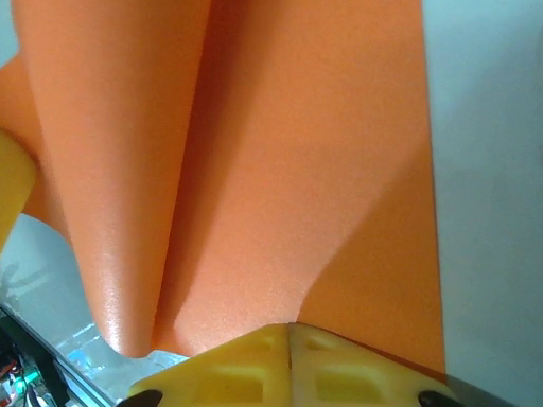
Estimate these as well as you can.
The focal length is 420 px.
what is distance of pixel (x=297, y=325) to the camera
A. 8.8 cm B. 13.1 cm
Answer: A
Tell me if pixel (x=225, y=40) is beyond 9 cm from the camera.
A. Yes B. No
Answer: B
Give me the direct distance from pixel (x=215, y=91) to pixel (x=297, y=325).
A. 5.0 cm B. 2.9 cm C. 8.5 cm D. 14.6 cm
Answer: A
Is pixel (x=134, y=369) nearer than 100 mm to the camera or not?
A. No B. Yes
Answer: A
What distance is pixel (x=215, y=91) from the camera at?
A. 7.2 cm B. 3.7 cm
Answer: A
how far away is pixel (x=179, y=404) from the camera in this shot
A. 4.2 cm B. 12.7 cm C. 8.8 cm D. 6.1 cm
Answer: D
